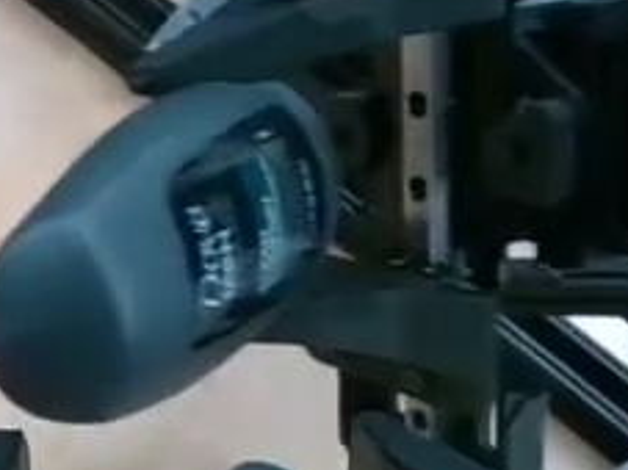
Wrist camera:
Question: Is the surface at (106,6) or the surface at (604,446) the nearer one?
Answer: surface at (106,6)

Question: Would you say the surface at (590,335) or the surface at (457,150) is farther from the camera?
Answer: surface at (590,335)

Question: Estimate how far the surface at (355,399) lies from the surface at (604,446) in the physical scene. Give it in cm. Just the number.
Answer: 33.9

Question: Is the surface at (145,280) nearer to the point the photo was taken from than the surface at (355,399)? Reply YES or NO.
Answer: YES

